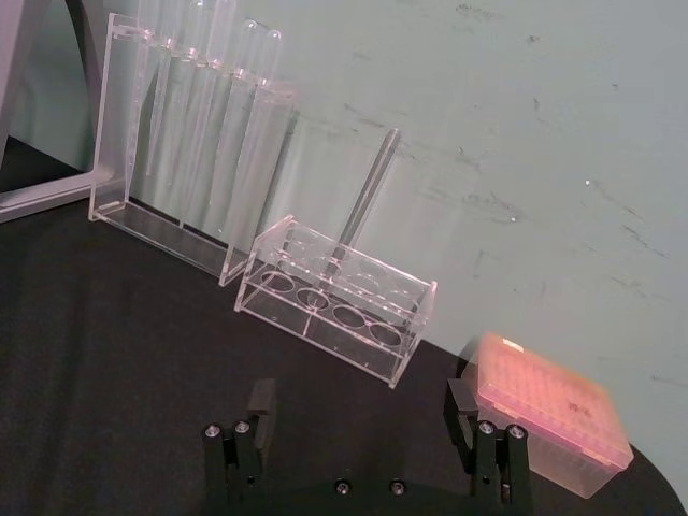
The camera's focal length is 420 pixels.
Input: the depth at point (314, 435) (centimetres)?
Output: 28.9 centimeters.
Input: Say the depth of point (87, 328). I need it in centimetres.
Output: 29.6 centimeters.
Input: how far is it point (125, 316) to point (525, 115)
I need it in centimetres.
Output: 34.7 centimeters.
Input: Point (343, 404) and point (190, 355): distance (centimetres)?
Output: 12.0 centimeters.
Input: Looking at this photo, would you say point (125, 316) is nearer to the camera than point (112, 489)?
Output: No.
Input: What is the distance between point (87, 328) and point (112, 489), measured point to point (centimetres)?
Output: 12.2 centimeters.
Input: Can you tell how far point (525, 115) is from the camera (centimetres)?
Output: 33.5 centimeters.
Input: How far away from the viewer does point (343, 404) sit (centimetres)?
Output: 32.2 centimeters.
